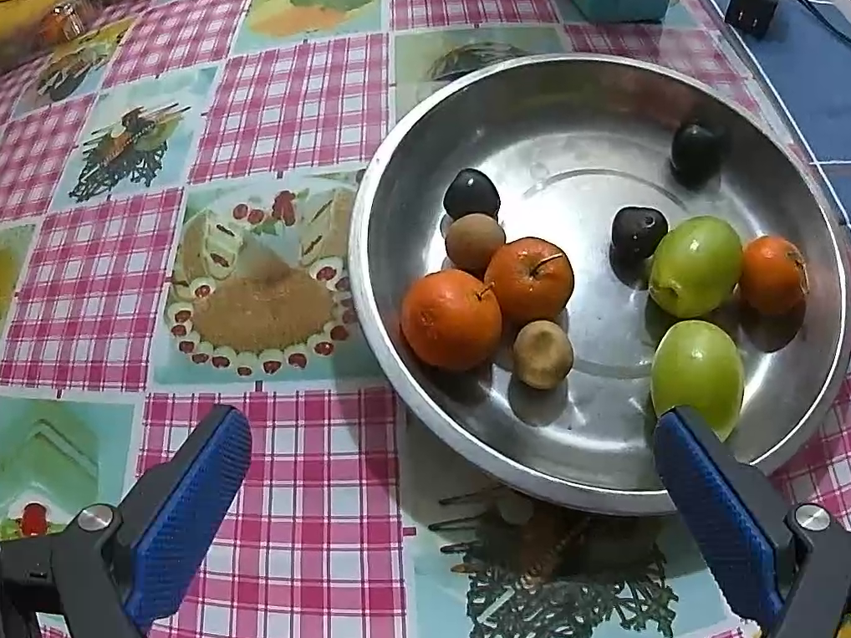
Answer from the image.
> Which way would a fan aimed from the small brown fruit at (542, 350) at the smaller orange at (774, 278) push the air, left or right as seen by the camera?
Right.
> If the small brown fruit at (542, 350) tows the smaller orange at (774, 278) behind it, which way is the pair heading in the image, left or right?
Left.
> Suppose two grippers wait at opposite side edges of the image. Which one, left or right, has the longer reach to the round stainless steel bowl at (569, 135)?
Left.
